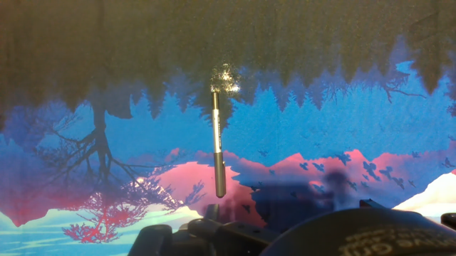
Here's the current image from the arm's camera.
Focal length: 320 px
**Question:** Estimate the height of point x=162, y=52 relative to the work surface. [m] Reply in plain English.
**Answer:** It's 0.000 m up.

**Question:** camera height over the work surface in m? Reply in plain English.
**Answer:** It's 0.426 m up.

